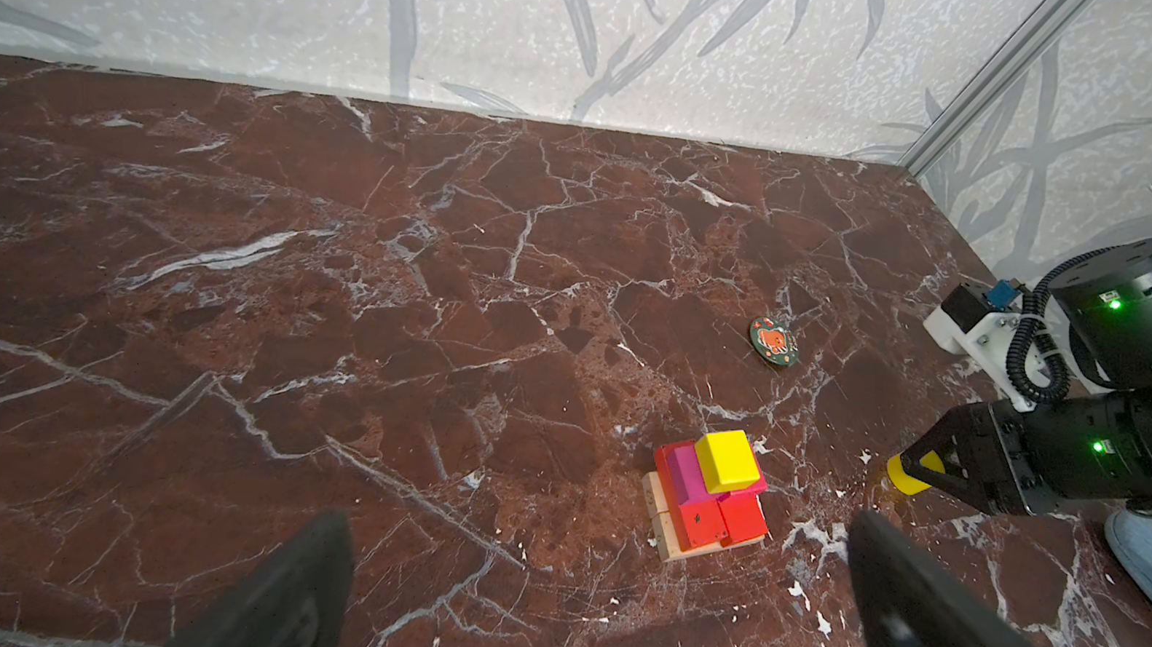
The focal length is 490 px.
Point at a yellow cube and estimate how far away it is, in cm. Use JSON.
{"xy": [722, 450], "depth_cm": 30.7}
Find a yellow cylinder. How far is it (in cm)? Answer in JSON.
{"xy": [906, 484], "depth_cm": 41.3}
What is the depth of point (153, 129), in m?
0.388
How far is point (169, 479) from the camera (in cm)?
26.3
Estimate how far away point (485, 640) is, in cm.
26.6
